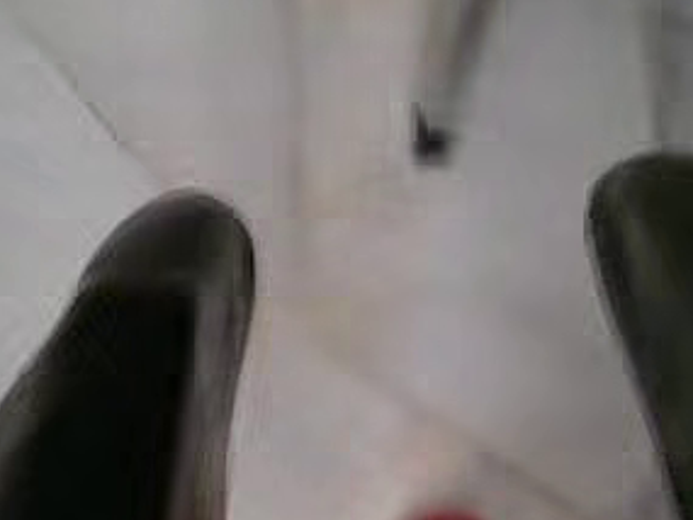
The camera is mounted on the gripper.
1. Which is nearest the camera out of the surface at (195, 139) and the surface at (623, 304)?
the surface at (623, 304)
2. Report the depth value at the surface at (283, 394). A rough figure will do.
64 centimetres
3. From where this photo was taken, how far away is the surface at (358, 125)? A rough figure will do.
64 centimetres
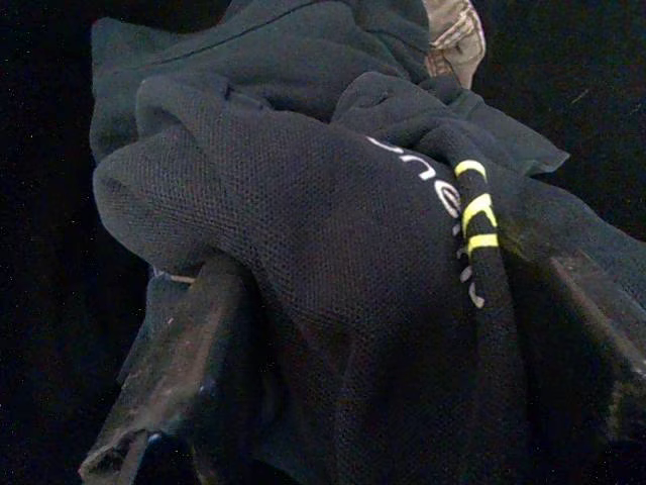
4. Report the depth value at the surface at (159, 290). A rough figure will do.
9 centimetres
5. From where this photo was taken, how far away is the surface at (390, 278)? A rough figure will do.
7 centimetres
